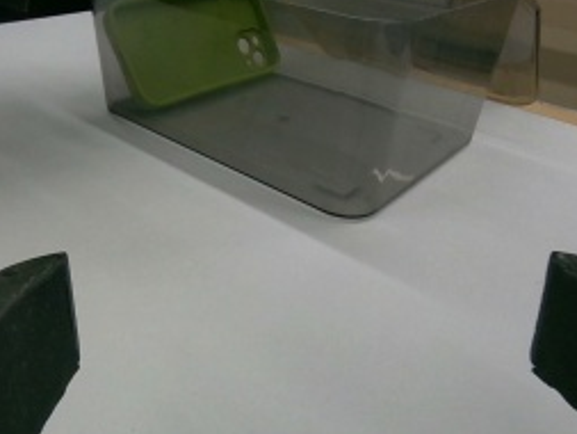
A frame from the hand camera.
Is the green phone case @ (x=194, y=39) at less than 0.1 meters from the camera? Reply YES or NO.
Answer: NO.
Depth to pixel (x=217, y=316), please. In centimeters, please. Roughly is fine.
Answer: About 20 centimeters from the camera.
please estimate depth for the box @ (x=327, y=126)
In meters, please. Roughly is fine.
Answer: 0.24 meters, roughly.
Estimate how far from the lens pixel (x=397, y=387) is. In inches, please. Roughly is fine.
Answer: It's 7 inches away.
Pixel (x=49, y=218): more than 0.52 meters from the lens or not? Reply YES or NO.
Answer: NO.
